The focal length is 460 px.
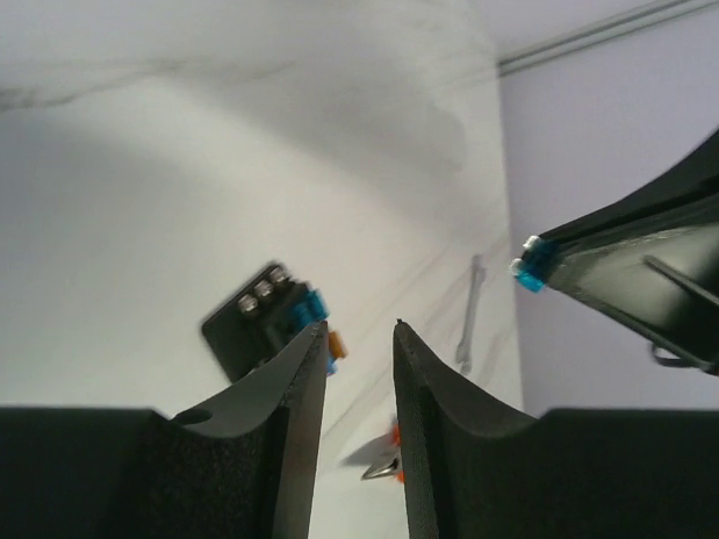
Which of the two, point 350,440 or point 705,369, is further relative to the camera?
point 350,440

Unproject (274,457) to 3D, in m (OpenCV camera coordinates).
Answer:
(-0.012, 0.027, 0.065)

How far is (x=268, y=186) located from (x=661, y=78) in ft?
2.265

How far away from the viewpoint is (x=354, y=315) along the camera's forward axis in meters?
0.340

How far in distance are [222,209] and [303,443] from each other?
0.175m

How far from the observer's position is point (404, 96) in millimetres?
452

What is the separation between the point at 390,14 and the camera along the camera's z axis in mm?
445

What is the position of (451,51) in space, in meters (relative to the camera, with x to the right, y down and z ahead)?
(0.119, -0.281, 0.586)

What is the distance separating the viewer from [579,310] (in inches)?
27.23

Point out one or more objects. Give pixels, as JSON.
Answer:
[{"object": "loose orange fuse", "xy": [335, 344]}]

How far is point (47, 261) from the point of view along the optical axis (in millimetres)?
170

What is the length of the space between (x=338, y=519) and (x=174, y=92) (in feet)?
0.914

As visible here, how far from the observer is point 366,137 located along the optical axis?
1.250 ft

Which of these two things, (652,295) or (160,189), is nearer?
(652,295)

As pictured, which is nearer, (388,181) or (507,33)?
(388,181)

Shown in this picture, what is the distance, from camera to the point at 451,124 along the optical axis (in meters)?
0.558

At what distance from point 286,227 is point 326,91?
121 mm

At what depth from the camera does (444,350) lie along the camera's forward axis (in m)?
0.475
